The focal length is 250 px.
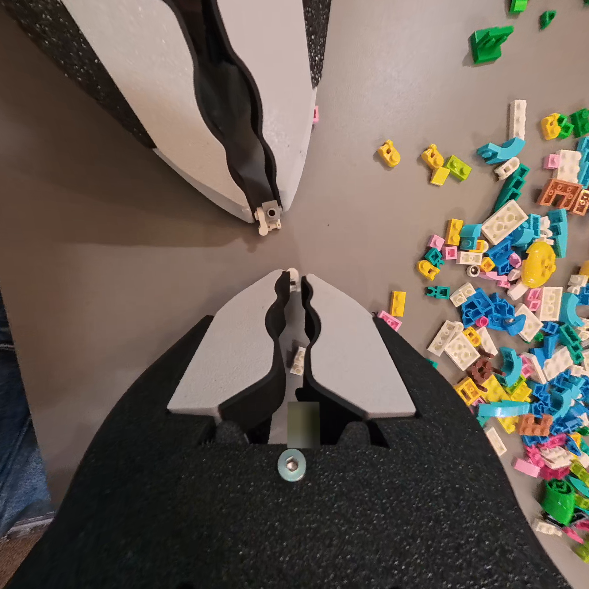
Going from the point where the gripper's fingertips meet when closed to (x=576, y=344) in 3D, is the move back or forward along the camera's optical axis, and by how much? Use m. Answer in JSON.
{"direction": "forward", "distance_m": 0.037}

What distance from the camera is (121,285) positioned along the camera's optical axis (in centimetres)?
13.5

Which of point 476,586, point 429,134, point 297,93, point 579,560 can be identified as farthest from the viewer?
point 579,560

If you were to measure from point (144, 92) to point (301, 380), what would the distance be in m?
0.15

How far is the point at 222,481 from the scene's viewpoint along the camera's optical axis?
47 millimetres

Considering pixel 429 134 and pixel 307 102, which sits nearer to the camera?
pixel 307 102

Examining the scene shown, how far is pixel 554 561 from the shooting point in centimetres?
20.9

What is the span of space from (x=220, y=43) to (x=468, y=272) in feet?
0.58

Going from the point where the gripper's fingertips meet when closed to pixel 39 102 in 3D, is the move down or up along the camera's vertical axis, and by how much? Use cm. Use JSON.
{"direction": "up", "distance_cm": 8.4}

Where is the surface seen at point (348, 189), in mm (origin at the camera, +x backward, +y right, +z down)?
(-149, 33, -63)

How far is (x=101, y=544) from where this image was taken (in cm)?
4.0

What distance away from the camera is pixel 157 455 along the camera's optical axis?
0.05 m

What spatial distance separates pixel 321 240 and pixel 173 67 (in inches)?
3.87

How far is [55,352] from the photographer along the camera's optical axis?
0.438ft

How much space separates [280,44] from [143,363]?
0.522 feet

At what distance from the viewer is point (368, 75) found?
0.14 meters

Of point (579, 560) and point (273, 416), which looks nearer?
point (273, 416)

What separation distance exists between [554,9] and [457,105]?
8.8cm

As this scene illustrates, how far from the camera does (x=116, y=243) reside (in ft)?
0.43

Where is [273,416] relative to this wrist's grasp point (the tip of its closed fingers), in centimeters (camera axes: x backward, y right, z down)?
(-1.5, -1.4, 8.8)

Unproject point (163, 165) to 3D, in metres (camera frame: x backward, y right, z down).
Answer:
(-0.132, -0.070, -0.069)

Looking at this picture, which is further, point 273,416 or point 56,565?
point 273,416

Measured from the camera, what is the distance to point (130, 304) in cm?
13.7

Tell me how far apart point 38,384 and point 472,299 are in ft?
0.86

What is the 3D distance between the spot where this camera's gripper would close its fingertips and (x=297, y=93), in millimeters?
83

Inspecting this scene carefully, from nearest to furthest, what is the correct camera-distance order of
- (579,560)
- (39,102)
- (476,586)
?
(476,586), (39,102), (579,560)

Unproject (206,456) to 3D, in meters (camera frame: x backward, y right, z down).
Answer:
(-0.050, -0.018, 0.033)
